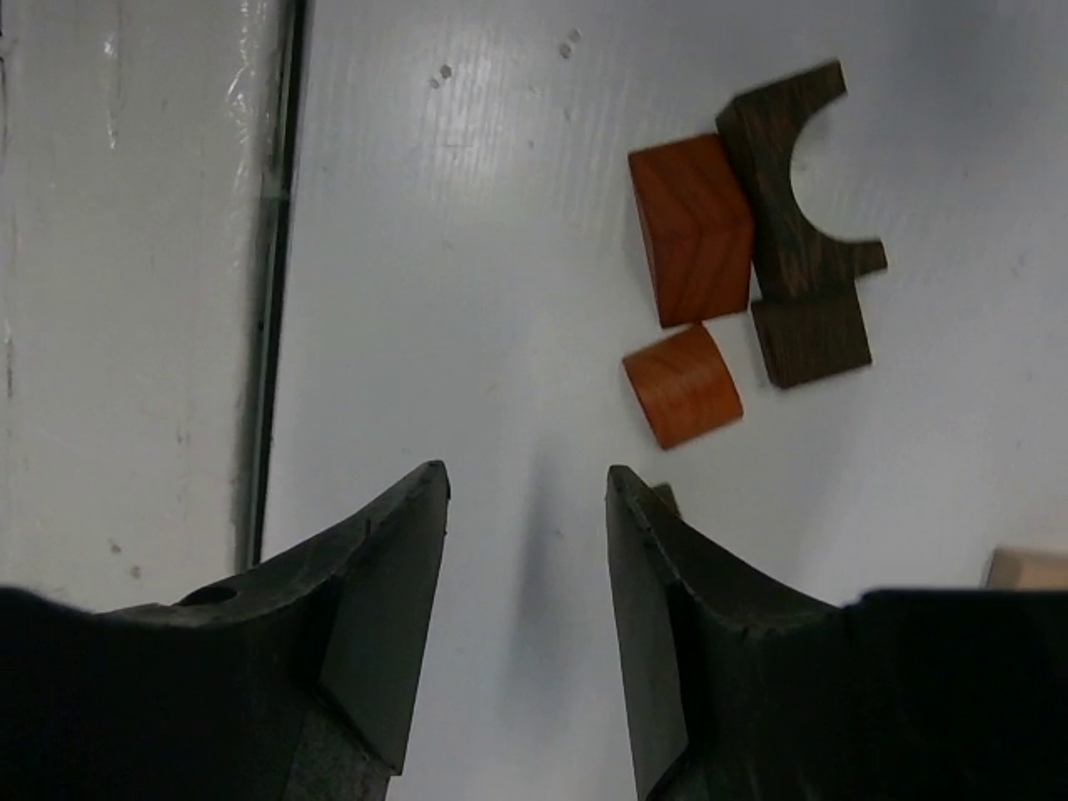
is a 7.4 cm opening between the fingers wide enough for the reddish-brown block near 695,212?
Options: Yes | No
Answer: Yes
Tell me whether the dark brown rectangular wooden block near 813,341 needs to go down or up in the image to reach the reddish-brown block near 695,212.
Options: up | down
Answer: up
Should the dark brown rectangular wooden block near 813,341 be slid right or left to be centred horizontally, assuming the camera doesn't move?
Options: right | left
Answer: left
